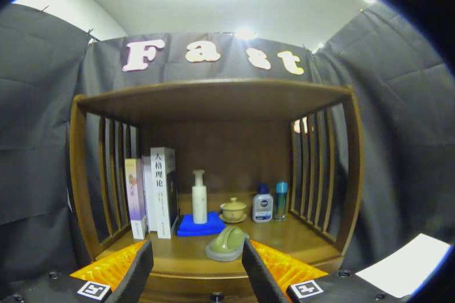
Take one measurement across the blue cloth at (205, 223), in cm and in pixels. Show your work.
Actual span ≈ 12.3 cm
Endpoints: (179, 225), (223, 222)
Span in the image = √((223 − 179)² + (225 − 222)²) = 44 px
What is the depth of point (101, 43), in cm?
103.2
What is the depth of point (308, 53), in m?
1.161
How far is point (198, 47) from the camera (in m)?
1.136
